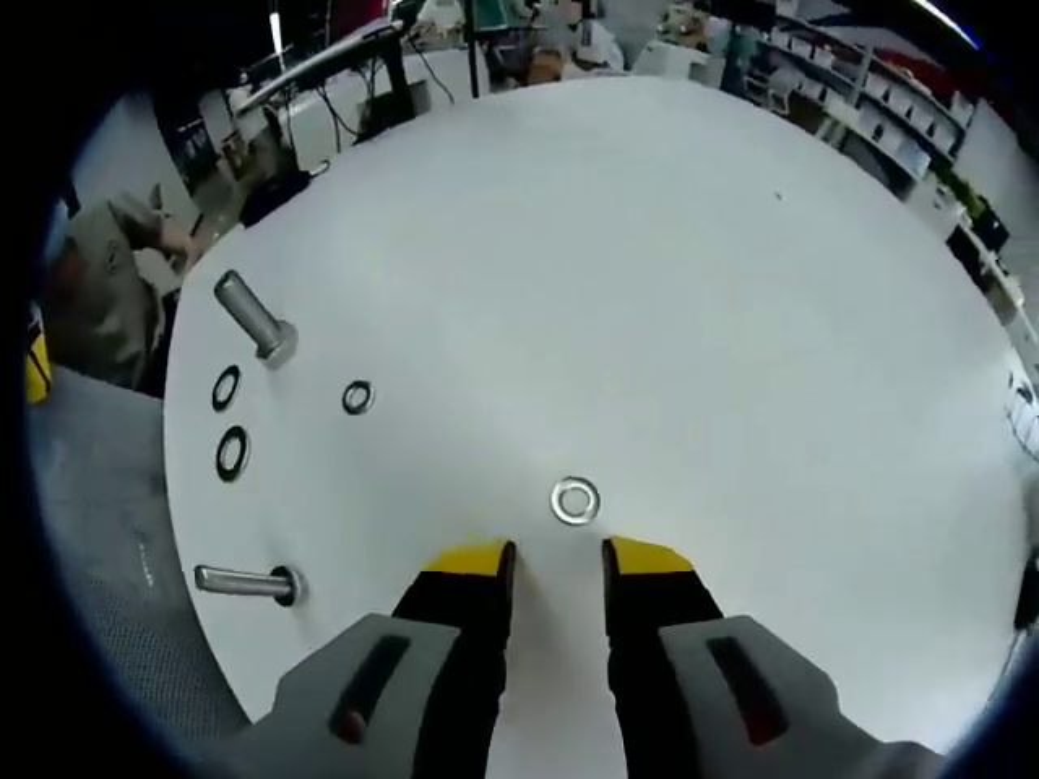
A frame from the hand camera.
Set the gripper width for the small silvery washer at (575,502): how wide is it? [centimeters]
2.1 cm
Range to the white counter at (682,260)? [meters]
0.208 m
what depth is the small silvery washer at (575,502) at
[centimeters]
13.8 cm
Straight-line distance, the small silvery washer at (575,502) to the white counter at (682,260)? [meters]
0.172 m
